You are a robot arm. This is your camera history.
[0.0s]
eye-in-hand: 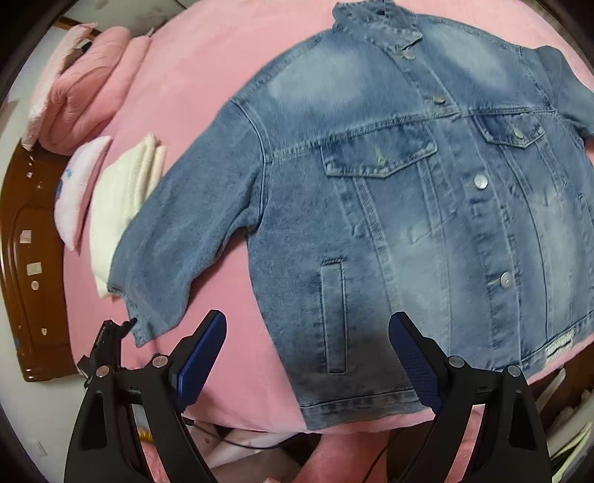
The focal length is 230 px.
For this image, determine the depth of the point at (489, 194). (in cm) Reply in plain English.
Somewhere near 19.3 centimeters.
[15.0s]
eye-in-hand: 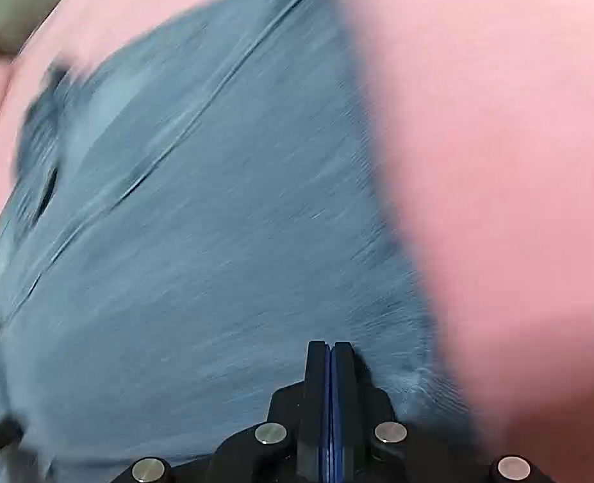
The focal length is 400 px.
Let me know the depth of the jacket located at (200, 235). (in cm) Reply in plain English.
I'd say 17.6 centimeters.
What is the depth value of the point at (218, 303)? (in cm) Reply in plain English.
Around 16.2 centimeters.
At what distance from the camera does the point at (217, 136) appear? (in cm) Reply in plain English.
I'd say 18.4 centimeters.
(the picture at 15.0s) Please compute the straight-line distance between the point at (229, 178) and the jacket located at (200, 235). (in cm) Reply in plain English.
Somewhere around 3.0 centimeters.
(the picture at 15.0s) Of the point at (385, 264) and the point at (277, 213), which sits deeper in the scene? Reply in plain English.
The more distant is the point at (277, 213).
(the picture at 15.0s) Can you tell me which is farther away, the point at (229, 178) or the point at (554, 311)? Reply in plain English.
That's the point at (229, 178).
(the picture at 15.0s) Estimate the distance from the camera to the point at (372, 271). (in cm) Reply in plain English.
Roughly 12.9 centimeters.
